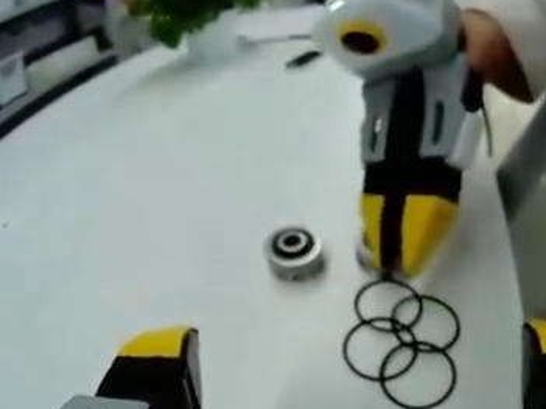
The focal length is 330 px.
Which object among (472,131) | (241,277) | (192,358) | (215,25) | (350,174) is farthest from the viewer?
(215,25)

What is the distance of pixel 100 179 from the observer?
1.328 ft

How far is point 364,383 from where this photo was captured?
0.163 meters

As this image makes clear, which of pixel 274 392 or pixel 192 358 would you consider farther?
pixel 274 392

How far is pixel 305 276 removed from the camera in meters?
0.229

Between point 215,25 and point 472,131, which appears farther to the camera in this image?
point 215,25

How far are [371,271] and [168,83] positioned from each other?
666 millimetres

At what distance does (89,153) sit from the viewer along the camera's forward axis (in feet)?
1.580

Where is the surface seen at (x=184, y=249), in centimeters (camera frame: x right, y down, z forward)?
(-7.7, 3.9, 27.7)

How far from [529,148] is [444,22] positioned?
188mm

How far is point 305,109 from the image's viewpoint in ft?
1.491

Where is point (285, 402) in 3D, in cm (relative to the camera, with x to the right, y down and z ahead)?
(0.0, 11.2, 16.4)

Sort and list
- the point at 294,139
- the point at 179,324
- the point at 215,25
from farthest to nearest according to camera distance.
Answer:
1. the point at 215,25
2. the point at 294,139
3. the point at 179,324

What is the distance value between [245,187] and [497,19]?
0.885ft

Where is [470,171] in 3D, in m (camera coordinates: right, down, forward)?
(0.194, -0.031, 0.284)

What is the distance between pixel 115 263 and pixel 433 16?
1.005 feet

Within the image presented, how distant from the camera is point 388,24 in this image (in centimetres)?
14.7

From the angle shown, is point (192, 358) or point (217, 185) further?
point (217, 185)

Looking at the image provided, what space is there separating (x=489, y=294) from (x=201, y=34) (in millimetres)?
802

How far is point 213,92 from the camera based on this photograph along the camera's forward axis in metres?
0.587

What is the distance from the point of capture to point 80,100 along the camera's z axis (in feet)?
2.617

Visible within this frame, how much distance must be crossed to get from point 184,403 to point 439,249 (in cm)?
20.9

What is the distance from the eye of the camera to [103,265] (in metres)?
0.277
